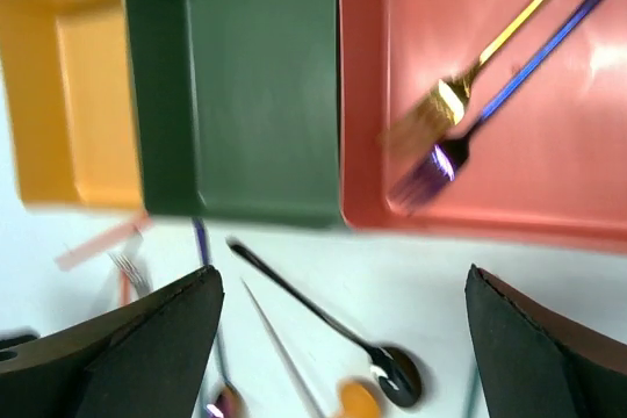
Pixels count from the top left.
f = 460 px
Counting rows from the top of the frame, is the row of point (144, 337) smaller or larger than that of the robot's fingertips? larger
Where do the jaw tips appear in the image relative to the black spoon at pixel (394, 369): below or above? above
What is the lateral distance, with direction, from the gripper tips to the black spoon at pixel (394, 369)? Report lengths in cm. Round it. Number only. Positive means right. +3
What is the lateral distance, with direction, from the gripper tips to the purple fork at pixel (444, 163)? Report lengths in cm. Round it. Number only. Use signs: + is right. +6
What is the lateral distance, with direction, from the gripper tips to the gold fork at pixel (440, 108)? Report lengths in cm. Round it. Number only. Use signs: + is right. +6
